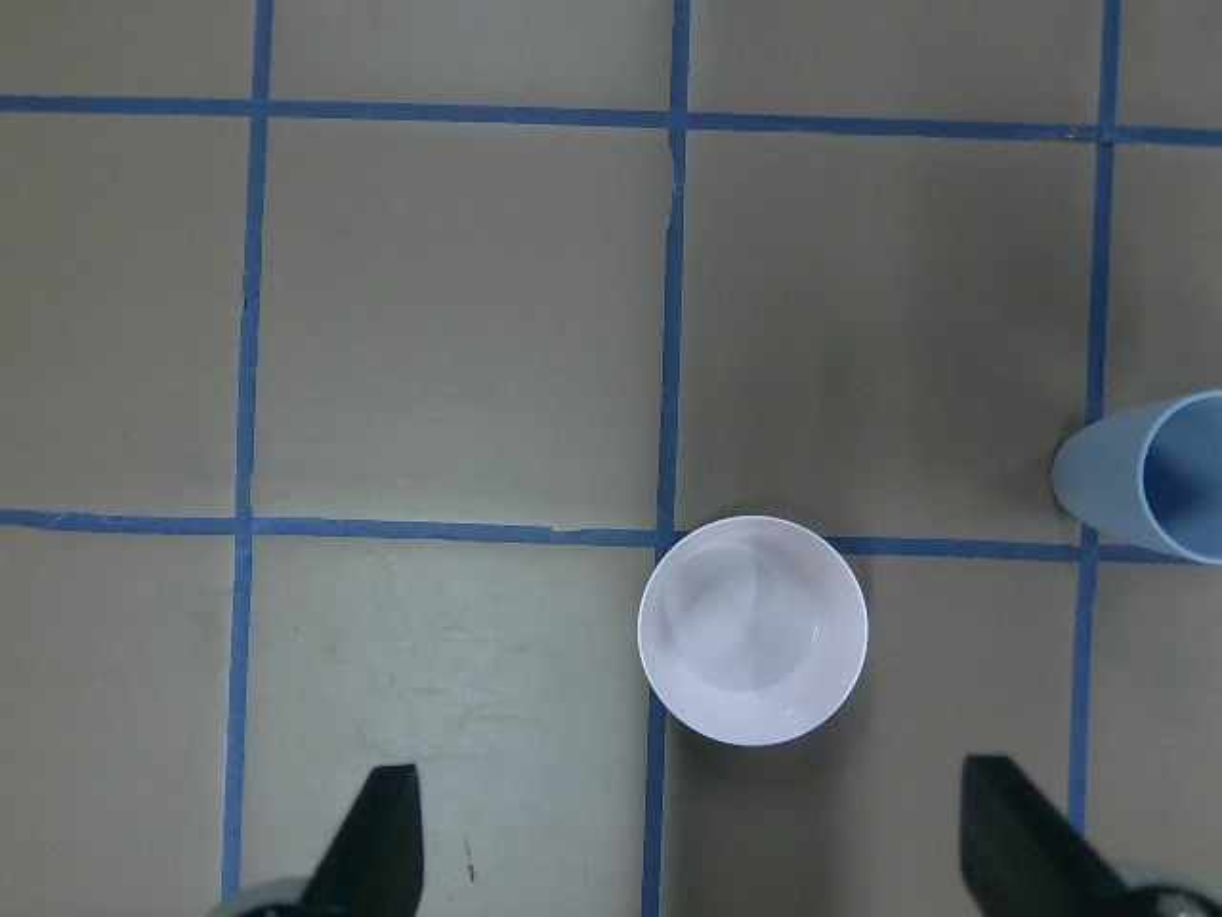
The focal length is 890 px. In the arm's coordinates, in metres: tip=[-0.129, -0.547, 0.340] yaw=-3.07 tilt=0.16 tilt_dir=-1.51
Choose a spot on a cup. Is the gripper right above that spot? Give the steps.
Cup: pixel (1138, 472)
Where the gripper would land: (645, 600)
Offset right in the picture: about 0.224 m
Offset up in the picture: about 0.059 m
Picture right, in the arm's axes = (cos(yaw), sin(yaw)) = (cos(-3.07), sin(-3.07)) = (-0.997, -0.072)
Picture up, in the arm's axes = (-sin(yaw), cos(yaw)) = (0.072, -0.997)
Move = offset right * picture right + offset up * picture up = 0.224 * (-0.997, -0.072) + 0.059 * (0.072, -0.997) = (-0.219, -0.075) m
Goal = tip + move = (-0.129, -0.547) + (-0.219, -0.075) = (-0.348, -0.622) m
Distance to move = sqrt((-0.219)^2 + (-0.075)^2) = 0.231 m
Lined up (within 0.02 m)? 0.231 >= 0.02, so no
